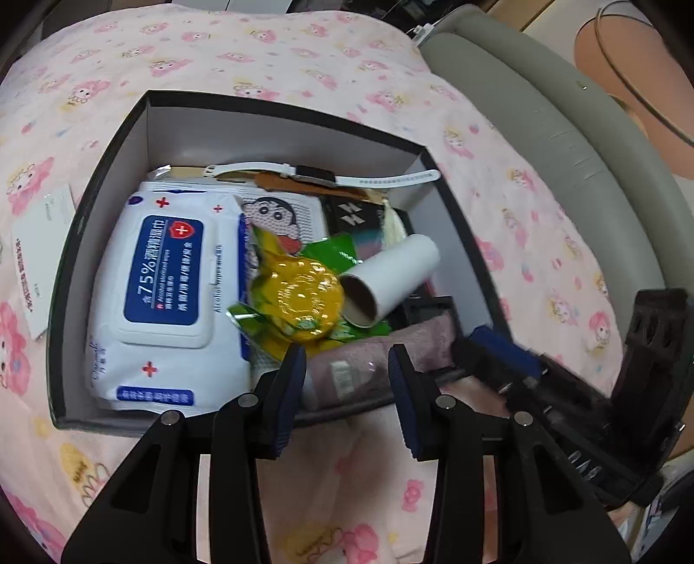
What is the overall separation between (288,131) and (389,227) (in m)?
0.141

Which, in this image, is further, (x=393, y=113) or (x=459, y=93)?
(x=459, y=93)

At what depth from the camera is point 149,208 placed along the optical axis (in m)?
0.143

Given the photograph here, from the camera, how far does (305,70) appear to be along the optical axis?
450 millimetres

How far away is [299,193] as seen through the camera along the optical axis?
0.239 meters

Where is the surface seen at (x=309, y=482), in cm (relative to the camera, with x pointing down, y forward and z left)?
(15.1, 16.0, 2.6)

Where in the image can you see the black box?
(122, 139)

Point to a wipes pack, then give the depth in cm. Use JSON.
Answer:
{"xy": [169, 295], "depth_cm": 12.4}

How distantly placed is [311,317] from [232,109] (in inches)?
7.44

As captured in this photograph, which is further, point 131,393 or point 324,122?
point 324,122

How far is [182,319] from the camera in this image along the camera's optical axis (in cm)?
12.2

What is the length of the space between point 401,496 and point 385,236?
0.822 feet

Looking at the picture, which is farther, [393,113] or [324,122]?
[393,113]

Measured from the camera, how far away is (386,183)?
0.270 m

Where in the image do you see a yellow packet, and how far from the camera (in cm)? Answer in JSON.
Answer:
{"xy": [299, 300], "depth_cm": 14.3}

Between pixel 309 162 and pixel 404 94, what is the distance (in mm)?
429

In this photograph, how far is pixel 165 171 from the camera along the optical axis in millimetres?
189

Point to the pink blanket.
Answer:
(304, 52)

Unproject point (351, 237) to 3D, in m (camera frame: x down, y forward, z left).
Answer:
(-0.043, 0.245, -0.007)

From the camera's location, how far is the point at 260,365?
142mm

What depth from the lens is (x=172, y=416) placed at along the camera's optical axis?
0.063m
